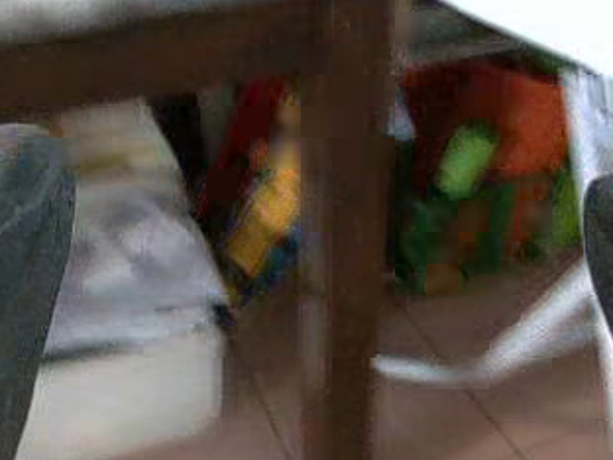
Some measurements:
Prompt: Which has the larger depth value, the spot at pixel <315, 89> or the spot at pixel <179, 325>?
Response: spot at pixel <179, 325>

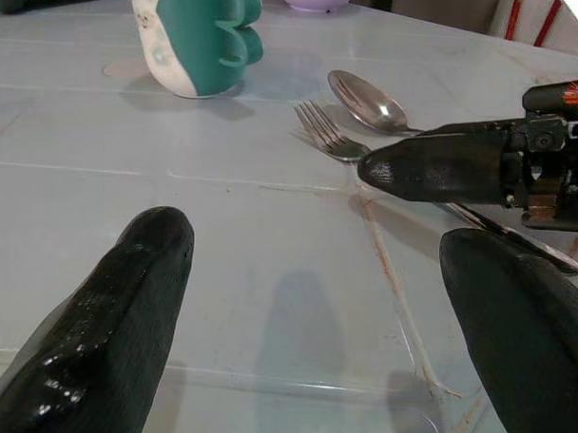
Prompt: Which has the larger depth value, the spot at pixel <350, 329> or the spot at pixel <67, 142>?
Response: spot at pixel <67, 142>

